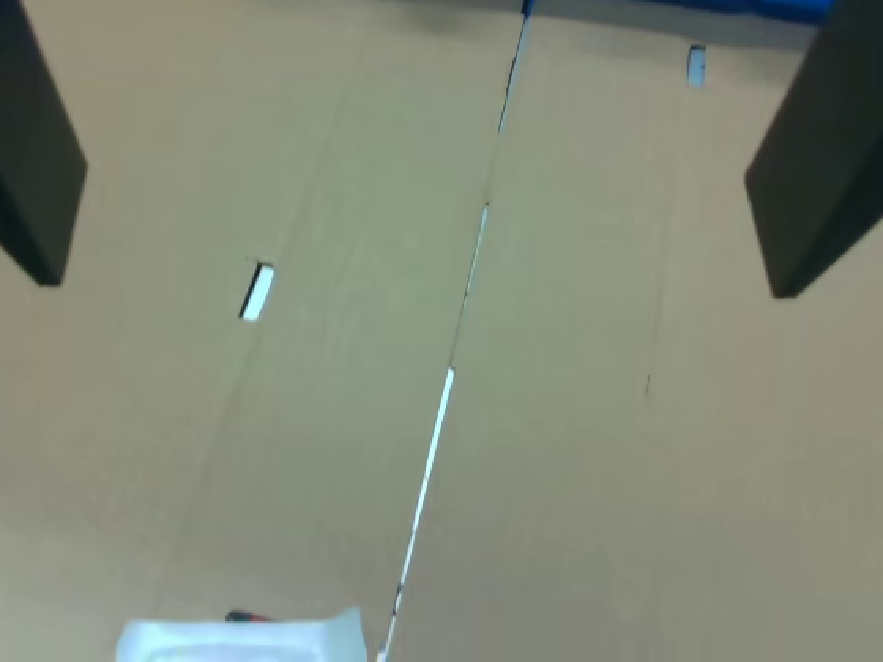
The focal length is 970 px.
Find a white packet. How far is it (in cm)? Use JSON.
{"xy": [335, 639], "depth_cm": 30.7}
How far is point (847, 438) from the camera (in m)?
0.350
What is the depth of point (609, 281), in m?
0.387
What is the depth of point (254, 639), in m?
0.307
